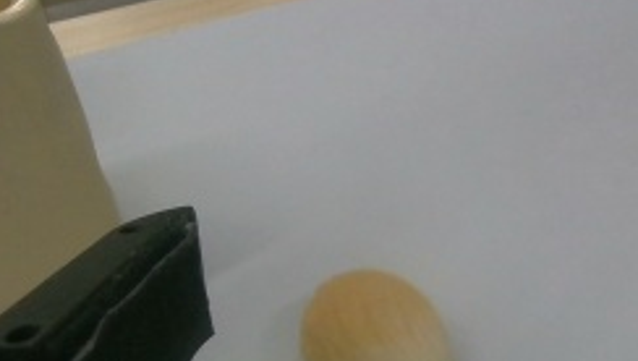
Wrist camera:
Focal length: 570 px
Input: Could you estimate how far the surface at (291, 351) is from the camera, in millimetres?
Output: about 207 millimetres
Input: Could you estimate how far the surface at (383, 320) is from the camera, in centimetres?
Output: about 17.8 centimetres
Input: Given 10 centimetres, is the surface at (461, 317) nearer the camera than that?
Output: no
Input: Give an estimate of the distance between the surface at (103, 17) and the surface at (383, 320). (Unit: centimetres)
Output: about 37.2 centimetres
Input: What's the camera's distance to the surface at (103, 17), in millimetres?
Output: about 458 millimetres
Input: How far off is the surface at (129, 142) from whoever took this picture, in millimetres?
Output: about 304 millimetres
